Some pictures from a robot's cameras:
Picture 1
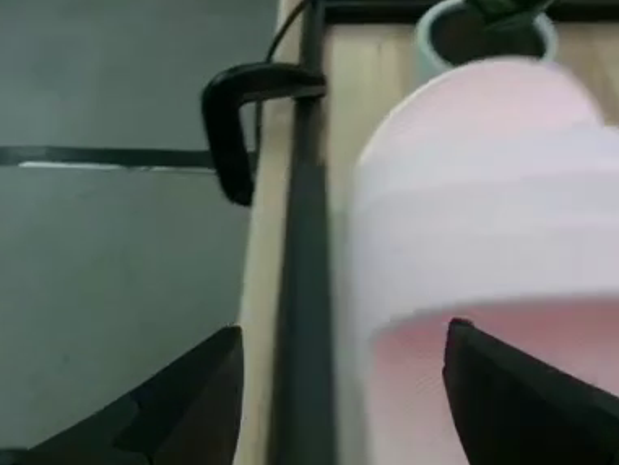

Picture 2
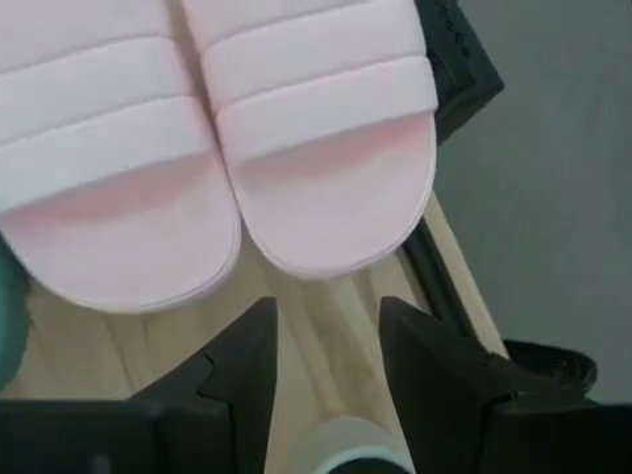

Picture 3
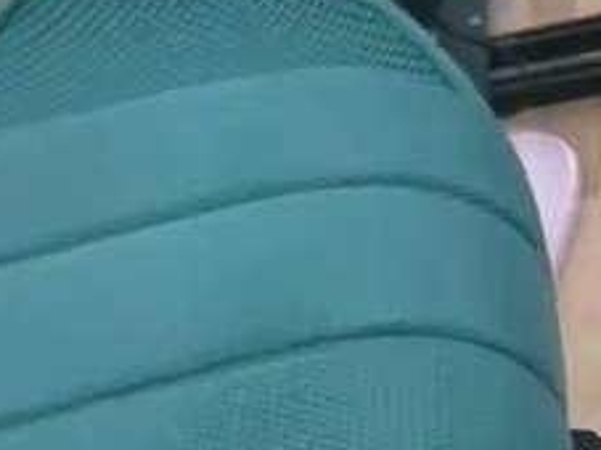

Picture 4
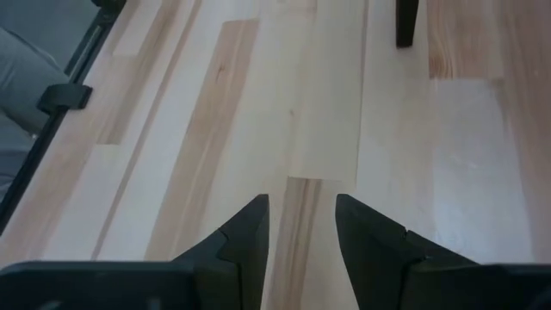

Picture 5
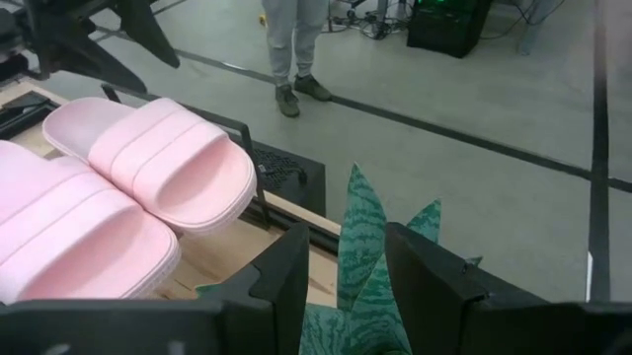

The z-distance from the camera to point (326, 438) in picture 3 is 3.0 inches.
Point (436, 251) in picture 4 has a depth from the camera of 2.5 inches.
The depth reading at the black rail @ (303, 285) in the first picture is 13.7 inches.
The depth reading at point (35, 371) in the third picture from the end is 3.5 inches.
